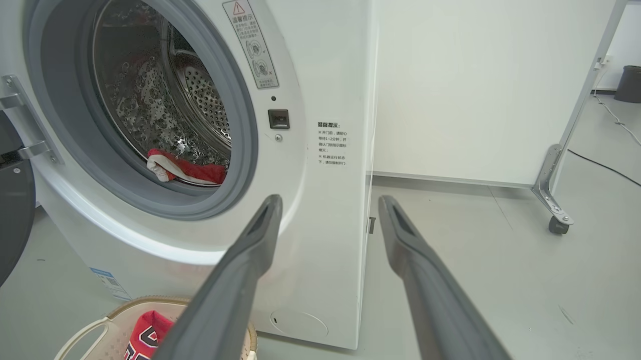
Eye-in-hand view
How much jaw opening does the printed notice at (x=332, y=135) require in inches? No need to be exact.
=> 1in.
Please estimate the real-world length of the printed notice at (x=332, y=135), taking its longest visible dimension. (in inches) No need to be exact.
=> 2in.
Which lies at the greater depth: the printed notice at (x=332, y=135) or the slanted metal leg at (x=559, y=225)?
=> The slanted metal leg.
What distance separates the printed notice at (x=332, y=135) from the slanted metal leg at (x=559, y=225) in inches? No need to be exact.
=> 34in.
